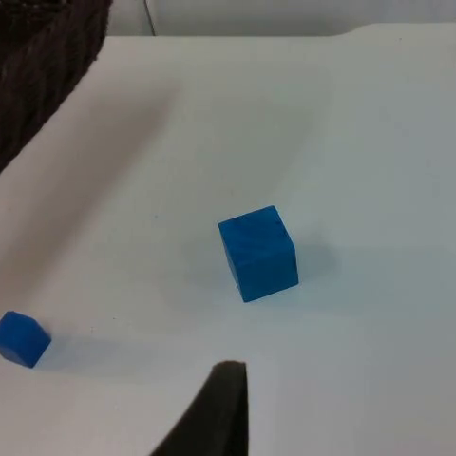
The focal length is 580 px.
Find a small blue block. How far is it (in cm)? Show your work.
Pixel: (18, 337)
Opposite edges: (6, 359), (33, 318)
Size in the image = sqrt((33 - 6)^2 + (359 - 318)^2) = 49 px
Physical size ≈ 3.9 cm
Depth = focal length * physical size / size in the image = 580 * 3.9 / 49 = 46.2 cm
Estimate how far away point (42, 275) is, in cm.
51.5
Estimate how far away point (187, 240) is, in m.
0.525
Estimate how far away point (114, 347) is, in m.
0.460
